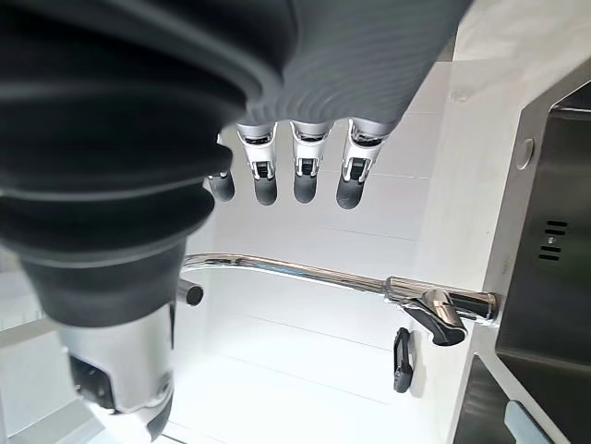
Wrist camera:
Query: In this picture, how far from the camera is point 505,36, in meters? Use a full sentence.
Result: The camera is separated from point 505,36 by 0.521 meters.
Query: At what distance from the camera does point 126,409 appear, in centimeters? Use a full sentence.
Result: Along the camera's viewing axis, point 126,409 is 6.3 centimeters out.
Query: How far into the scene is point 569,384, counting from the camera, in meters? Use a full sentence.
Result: Point 569,384 is at a depth of 0.321 meters.
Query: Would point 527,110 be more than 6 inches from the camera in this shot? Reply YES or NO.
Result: YES
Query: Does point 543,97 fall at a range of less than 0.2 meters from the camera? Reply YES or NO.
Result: NO
